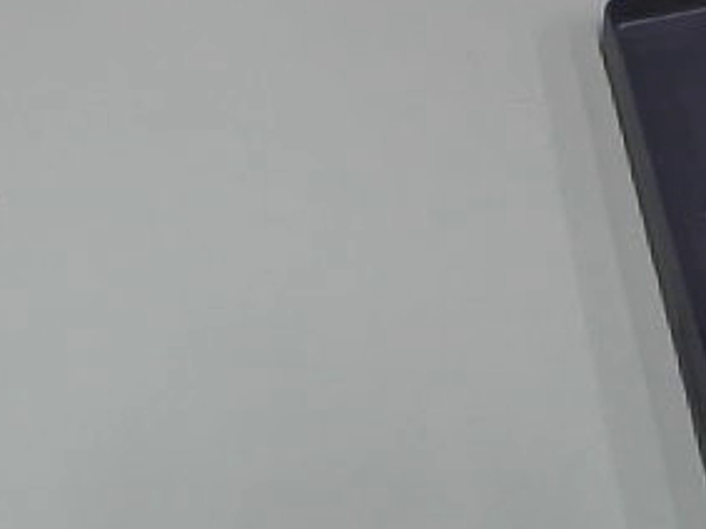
Q: If I'm looking through this camera, how far away is the spot at <552, 417>? No need to be exact. Use a full sentence.
A: The distance between the lens and the spot at <552, 417> is 17 inches.
Q: In this picture, how far from the camera is the spot at <629, 365>? No need to be exact. Use a full sentence.
A: The camera is separated from the spot at <629, 365> by 18 inches.
Q: Tell me how far into the scene the spot at <158, 328> sits, measured from the camera. No need to be exact. Use a full sentence.
A: The distance between the lens and the spot at <158, 328> is 17 inches.
Q: Relative to the camera, is the spot at <367, 455> nearer than the spot at <140, 116>?
A: yep
Q: How far from the camera would you say the spot at <353, 203> is? No need to be exact. Use a full sentence.
A: Judging by eye, the spot at <353, 203> is 19 inches from the camera.
Q: Give me the range from the camera to the spot at <550, 66>. No need to be exact. Use a full sentence.
A: Looking through the camera, the spot at <550, 66> is about 22 inches away.
Q: What's the 3D distance the spot at <353, 203> to the spot at <158, 328>? No need to be exact. Use a full sentence.
A: The distance from the spot at <353, 203> to the spot at <158, 328> is 4 inches.
